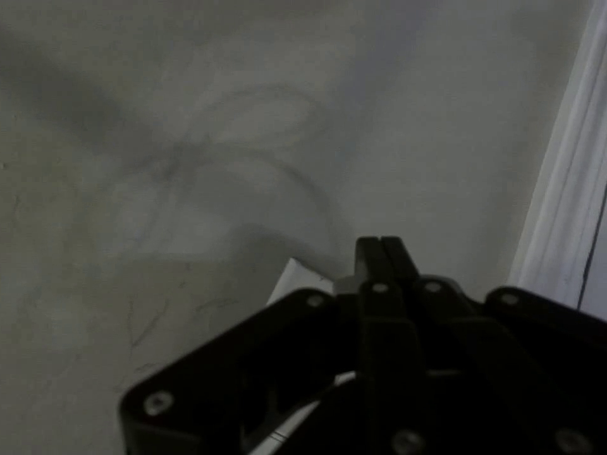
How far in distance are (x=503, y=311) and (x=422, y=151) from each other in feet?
0.781

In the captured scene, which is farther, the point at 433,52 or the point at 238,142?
the point at 433,52

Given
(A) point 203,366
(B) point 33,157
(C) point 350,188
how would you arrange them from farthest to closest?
(C) point 350,188
(B) point 33,157
(A) point 203,366

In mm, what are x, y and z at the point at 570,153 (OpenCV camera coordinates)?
(215, -60, 379)

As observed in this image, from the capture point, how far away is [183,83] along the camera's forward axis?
0.292 meters

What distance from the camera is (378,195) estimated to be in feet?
1.049

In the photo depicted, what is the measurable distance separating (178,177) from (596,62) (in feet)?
1.242

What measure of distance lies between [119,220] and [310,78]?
16.1 cm

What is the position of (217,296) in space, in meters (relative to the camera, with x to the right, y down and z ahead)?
(-0.050, 0.040, 0.269)

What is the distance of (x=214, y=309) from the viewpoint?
26.7 cm

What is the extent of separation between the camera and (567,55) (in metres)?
0.412

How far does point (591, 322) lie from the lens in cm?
11.2

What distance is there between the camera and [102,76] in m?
0.277

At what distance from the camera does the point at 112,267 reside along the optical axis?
25.4 cm

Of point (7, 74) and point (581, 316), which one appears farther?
point (7, 74)

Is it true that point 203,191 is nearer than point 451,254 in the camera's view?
Yes

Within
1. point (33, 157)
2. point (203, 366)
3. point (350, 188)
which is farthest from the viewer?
point (350, 188)

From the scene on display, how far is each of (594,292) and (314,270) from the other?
23.7 centimetres

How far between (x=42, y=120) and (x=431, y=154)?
25.5cm

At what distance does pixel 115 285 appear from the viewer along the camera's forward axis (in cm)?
25.2

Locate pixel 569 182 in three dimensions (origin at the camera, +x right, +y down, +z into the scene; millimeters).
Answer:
(212, -36, 373)

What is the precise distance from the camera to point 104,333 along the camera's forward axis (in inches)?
9.66

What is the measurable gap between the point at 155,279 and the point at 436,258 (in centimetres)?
18.7
